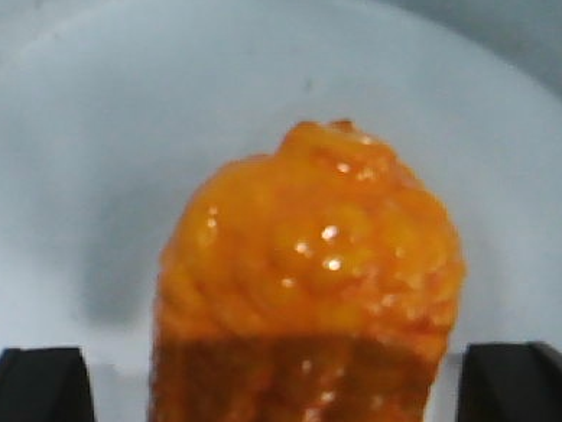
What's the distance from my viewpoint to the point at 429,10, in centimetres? About 12.0 cm.
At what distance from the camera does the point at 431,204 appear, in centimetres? Roughly 10.4 cm from the viewpoint.
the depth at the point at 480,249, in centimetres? I'd say 12.8 cm.
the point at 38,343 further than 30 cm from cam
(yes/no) No.
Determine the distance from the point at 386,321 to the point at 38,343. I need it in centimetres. Around 8.0 cm.
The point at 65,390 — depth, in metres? Looks like 0.097 m.
